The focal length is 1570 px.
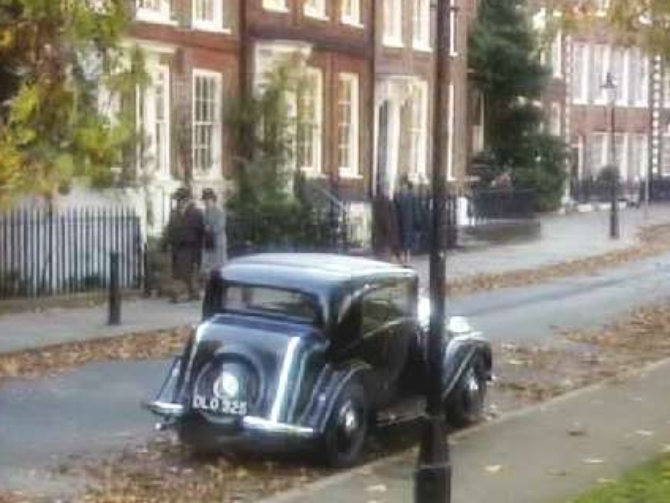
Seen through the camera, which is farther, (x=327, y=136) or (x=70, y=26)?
(x=327, y=136)

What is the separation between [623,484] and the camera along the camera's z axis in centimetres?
1113

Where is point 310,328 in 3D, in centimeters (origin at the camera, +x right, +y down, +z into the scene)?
(-20, 61, 1265)

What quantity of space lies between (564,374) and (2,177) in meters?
12.3

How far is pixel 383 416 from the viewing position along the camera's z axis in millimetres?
13164

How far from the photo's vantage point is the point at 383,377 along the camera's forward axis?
13226 mm

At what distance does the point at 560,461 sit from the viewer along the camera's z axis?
12.3 metres

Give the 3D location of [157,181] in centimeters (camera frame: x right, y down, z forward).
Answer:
(-356, -141, 3172)

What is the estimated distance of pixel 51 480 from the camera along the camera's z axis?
11904 millimetres

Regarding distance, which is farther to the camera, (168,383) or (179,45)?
(179,45)

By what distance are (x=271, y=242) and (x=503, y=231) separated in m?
12.8

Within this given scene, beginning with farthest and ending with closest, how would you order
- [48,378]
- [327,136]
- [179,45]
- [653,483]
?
[327,136] > [179,45] > [48,378] > [653,483]

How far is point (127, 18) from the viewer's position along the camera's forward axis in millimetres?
8094

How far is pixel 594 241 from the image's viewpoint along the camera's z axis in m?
43.3

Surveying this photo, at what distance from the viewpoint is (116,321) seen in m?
22.3

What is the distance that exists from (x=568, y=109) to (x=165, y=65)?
3275cm

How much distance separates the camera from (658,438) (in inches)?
530

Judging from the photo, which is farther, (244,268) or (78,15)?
(244,268)

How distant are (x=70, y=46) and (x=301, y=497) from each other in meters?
4.01

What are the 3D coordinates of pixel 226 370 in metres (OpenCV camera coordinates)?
(-0.85, 0.94, 12.46)

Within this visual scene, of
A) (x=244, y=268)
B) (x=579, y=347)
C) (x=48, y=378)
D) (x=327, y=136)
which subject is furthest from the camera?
(x=327, y=136)

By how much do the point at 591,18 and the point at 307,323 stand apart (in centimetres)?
829

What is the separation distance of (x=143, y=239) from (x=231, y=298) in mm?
14723
